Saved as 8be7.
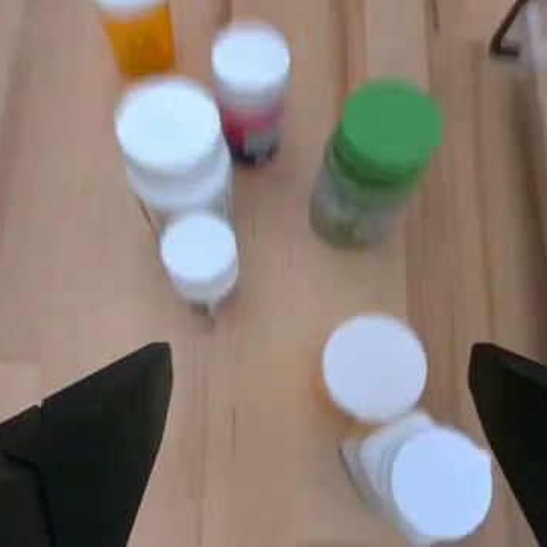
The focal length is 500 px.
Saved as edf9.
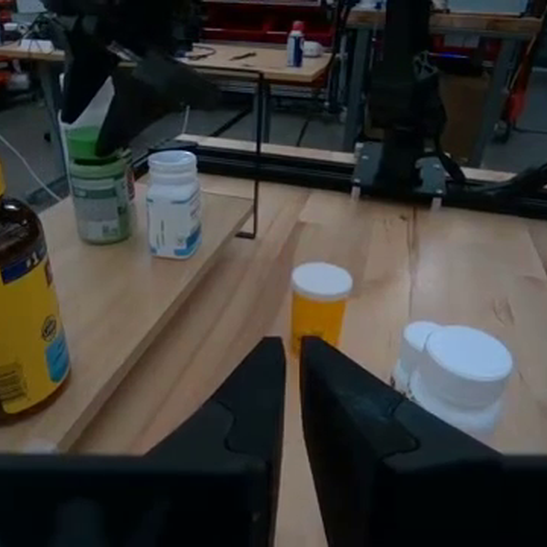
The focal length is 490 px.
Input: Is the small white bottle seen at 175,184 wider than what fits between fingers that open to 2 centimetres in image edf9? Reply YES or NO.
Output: YES.
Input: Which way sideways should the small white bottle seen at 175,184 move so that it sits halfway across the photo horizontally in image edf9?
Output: Right.
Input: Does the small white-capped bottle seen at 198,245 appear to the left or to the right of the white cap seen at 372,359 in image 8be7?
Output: Left.
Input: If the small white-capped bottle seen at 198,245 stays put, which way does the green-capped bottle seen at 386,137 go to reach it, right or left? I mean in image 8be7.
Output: Left.
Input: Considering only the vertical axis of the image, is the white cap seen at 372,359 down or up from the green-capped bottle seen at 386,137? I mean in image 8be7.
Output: Down.
